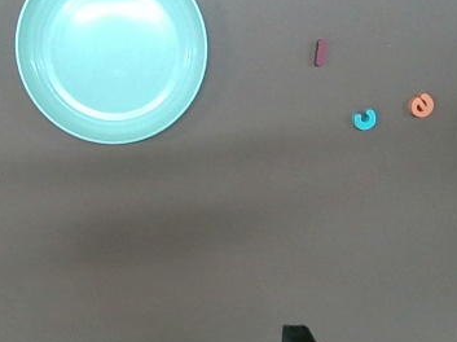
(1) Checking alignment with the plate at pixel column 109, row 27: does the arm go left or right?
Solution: The plate at pixel column 109, row 27? left.
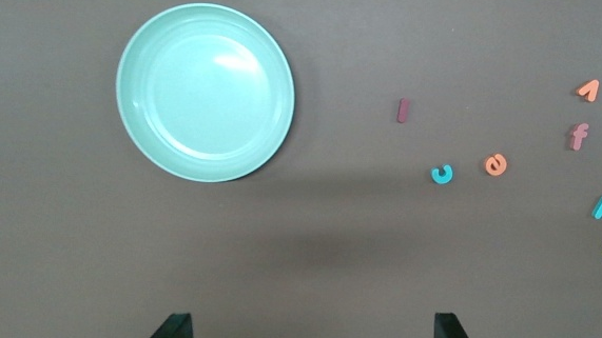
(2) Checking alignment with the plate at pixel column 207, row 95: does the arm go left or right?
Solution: The plate at pixel column 207, row 95? left.
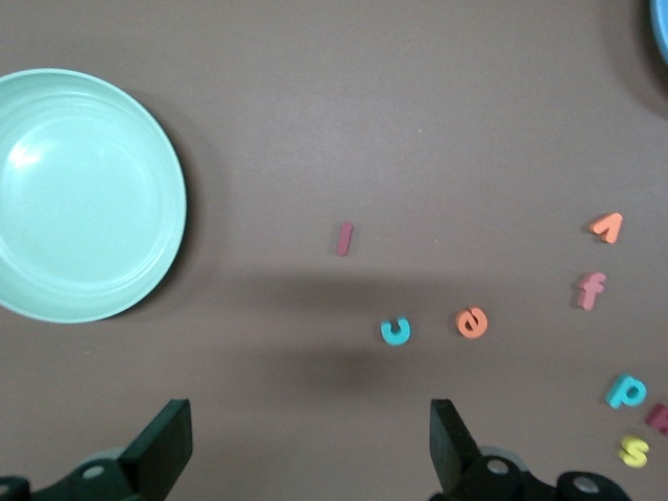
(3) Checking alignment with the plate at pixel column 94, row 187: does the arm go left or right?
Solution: The plate at pixel column 94, row 187? left.
